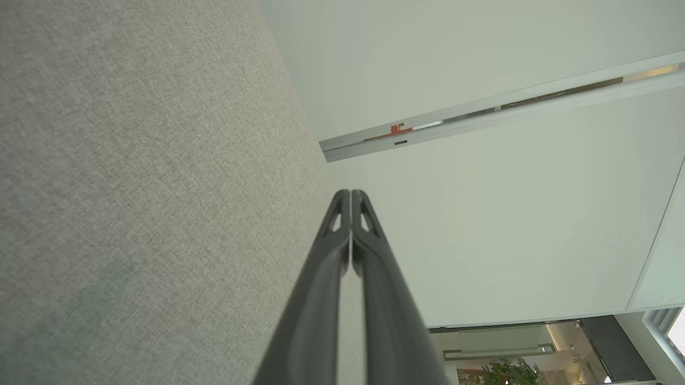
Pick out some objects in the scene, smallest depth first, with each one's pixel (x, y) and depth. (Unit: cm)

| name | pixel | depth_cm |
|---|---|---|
| gray fabric panel | [164, 197] | 15.7 |
| white panel | [353, 66] | 64.7 |
| white panel | [559, 215] | 80.1 |

